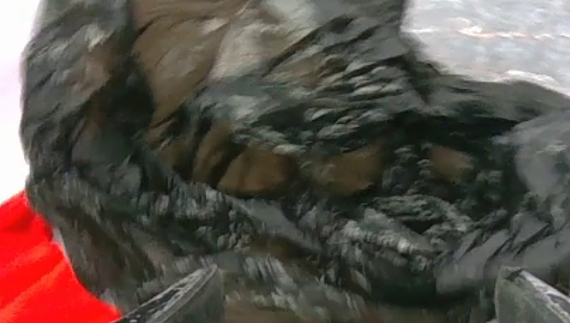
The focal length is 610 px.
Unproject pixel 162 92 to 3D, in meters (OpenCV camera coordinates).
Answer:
(-0.038, -0.022, 0.204)

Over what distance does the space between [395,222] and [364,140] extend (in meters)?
0.027

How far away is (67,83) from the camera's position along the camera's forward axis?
203mm

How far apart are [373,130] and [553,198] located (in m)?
0.058

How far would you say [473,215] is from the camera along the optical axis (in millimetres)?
183

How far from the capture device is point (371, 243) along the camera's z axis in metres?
0.183

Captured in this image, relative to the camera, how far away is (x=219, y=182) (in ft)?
0.646

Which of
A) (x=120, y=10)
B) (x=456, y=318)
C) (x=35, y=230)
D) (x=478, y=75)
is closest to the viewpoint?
(x=456, y=318)

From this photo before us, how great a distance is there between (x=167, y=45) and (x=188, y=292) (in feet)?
0.333

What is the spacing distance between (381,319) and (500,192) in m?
0.054

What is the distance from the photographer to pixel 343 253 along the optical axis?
0.602 ft

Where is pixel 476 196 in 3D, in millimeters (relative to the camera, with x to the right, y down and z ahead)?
(60, 11, 186)

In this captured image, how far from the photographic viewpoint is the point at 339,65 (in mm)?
195

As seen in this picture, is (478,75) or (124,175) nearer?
(124,175)

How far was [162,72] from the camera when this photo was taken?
204 millimetres

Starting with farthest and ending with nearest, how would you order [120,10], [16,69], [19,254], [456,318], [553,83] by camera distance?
1. [16,69]
2. [19,254]
3. [553,83]
4. [120,10]
5. [456,318]

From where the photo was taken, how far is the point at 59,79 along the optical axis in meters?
0.205

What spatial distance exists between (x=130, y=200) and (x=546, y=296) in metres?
0.131

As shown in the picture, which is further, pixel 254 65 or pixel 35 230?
pixel 35 230

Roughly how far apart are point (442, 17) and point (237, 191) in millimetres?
345

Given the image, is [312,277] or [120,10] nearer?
[312,277]

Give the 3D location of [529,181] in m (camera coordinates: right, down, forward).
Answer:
(0.072, 0.006, 0.173)

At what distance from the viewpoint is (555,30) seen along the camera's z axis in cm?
41.2
